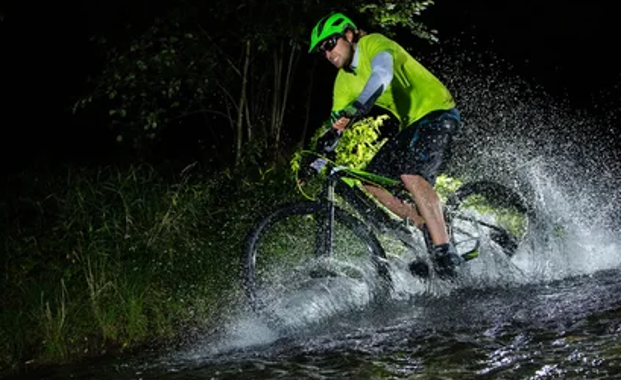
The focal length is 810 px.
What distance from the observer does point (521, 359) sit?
3812mm

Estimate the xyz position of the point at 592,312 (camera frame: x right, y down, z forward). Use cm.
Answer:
(169, 73, 477)

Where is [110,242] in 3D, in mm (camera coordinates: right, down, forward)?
(-1813, 476, 7461)

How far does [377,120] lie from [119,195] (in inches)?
121

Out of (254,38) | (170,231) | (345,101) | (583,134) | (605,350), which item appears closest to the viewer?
(605,350)

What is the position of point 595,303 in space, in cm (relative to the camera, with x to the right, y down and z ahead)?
(182, 72, 509)

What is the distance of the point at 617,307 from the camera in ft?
15.6

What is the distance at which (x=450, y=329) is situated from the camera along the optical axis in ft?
16.1

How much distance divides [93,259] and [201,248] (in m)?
0.96

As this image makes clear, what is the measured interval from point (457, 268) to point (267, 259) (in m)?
1.54

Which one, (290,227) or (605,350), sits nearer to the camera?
(605,350)

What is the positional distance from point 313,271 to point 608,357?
2.98 m

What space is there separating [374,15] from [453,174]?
2143 millimetres

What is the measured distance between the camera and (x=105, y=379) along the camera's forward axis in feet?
16.6

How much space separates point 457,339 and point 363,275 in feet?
5.98

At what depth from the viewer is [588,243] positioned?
24.5ft

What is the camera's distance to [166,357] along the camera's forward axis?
17.9 ft

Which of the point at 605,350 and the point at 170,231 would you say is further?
the point at 170,231

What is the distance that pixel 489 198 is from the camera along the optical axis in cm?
703

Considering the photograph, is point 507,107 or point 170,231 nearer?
point 170,231

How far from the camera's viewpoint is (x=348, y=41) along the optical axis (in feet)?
19.9

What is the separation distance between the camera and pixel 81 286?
22.8 feet

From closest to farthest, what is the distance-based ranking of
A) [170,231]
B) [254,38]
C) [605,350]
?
[605,350] → [170,231] → [254,38]
